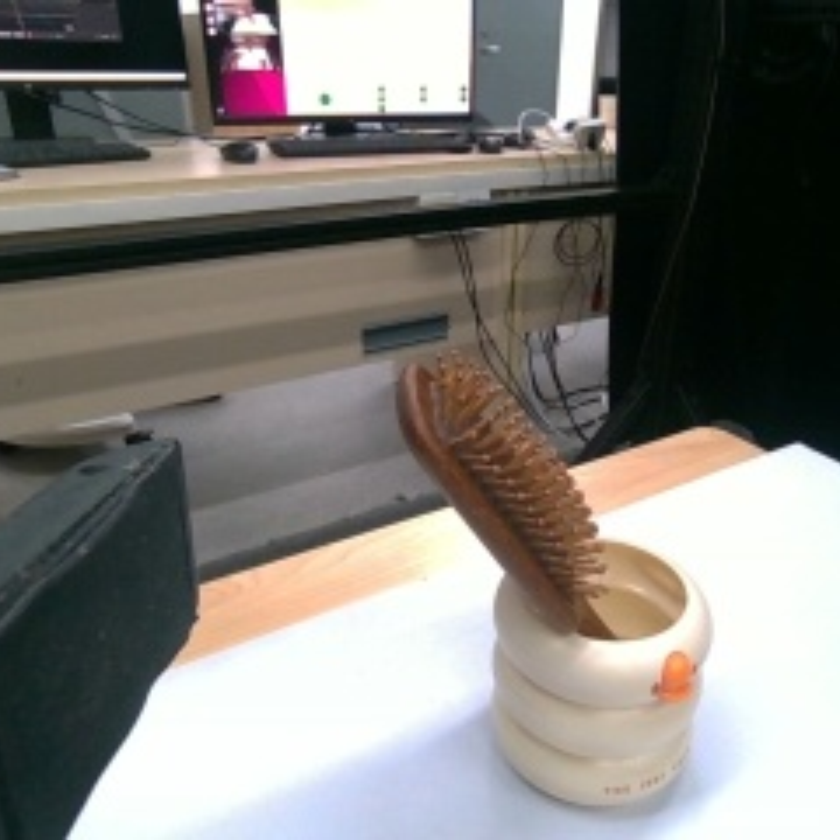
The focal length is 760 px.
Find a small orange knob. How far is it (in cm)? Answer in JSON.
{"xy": [673, 691], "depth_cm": 32.6}
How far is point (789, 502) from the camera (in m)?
0.616
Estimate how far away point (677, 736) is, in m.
0.357
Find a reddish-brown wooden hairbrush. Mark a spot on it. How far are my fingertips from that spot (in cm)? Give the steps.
Where the fingertips would meet: at (535, 469), depth ≈ 11.4 cm
Reddish-brown wooden hairbrush: at (488, 456), depth ≈ 29.2 cm
Forward = object depth - fingertip depth = 29.2 - 11.4 = 17.8 cm
Right of the fingertips ≈ -0.3 cm
Down from the fingertips ≈ 0.7 cm
Total distance = sqrt(forward^2 + right^2 + down^2) = sqrt(17.8^2 + (-0.3)^2 + 0.7^2) = 17.8 cm
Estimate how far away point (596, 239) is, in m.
1.807
